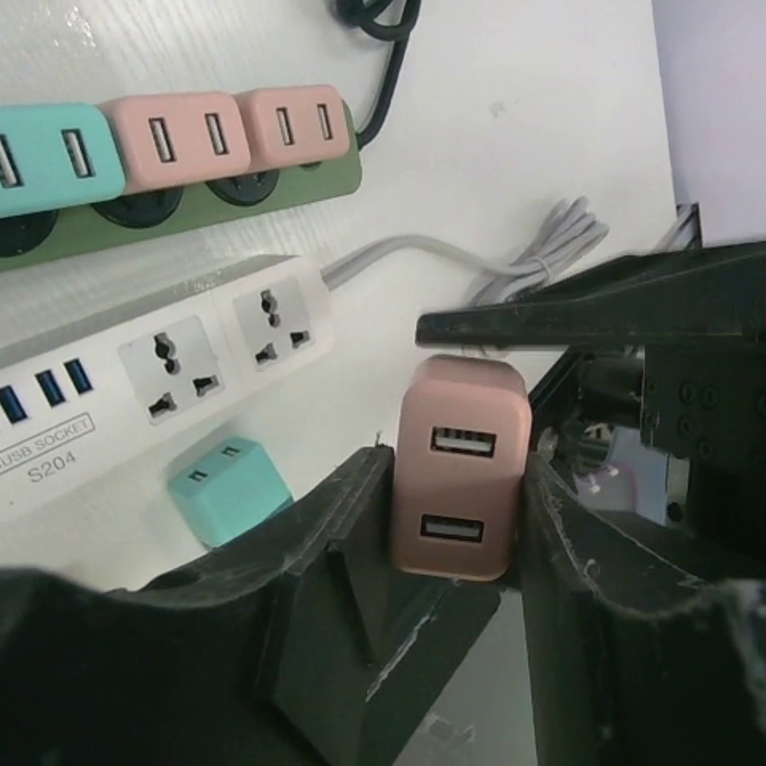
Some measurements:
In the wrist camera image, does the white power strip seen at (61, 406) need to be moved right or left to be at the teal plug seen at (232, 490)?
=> right
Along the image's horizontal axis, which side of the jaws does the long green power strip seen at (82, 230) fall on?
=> left
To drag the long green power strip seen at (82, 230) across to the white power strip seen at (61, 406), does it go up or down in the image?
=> down
